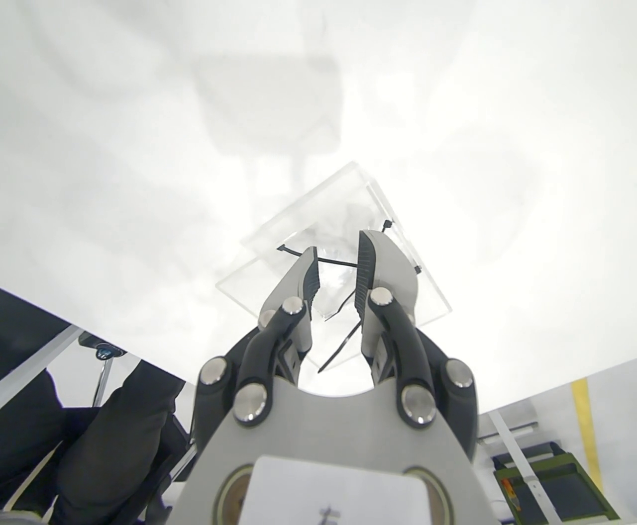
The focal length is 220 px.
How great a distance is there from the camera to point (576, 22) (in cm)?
9.8

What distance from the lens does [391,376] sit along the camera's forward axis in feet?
0.223

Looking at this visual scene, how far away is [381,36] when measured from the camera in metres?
0.099

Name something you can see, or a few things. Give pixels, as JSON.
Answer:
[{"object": "clear plastic plate", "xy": [429, 300]}, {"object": "thin black zip tie", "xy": [332, 262]}]

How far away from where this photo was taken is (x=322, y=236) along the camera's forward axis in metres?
0.147

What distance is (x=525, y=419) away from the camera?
1.720 metres

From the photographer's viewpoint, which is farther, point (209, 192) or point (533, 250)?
point (533, 250)

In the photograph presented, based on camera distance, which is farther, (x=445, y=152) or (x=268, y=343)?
(x=445, y=152)

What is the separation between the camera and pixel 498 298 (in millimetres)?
181

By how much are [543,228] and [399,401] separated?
0.163 metres

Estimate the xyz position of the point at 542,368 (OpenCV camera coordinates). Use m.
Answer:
(0.216, 0.130, 0.234)

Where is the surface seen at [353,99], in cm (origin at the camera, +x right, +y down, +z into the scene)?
(0.8, -7.3, 11.0)

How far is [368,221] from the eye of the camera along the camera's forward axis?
0.470 feet

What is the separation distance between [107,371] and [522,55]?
5.644 ft

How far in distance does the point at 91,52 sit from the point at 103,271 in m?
0.129

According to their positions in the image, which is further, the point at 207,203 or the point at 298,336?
the point at 207,203

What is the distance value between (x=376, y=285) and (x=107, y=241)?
0.173 metres

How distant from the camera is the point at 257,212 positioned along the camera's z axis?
5.39 inches
